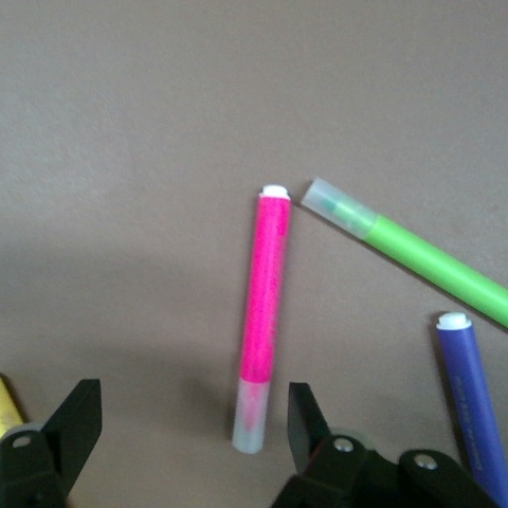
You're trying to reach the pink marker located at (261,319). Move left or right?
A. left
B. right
B.

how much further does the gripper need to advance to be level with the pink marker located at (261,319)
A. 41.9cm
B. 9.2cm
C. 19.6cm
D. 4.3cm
D.

